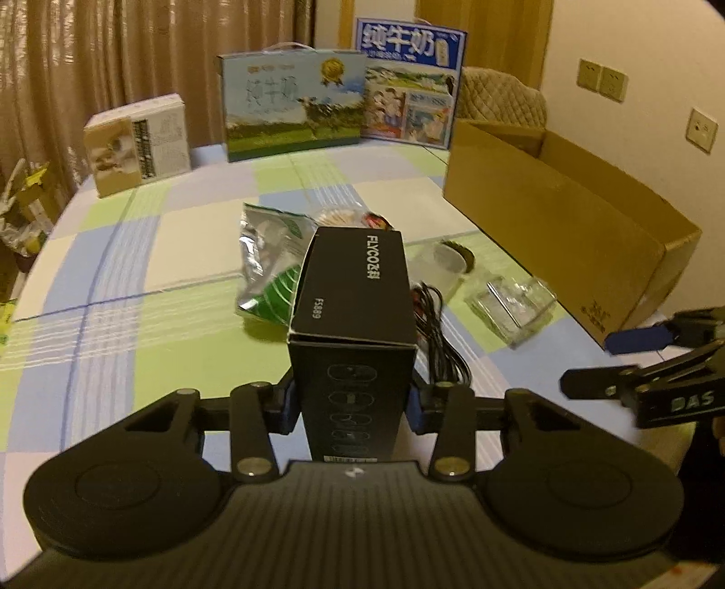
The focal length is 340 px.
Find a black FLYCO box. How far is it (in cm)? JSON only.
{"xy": [351, 340], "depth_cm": 10.4}
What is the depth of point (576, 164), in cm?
44.6
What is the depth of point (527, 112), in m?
0.823
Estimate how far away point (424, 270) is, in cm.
36.5
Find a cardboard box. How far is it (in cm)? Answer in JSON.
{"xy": [610, 246], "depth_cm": 25.1}
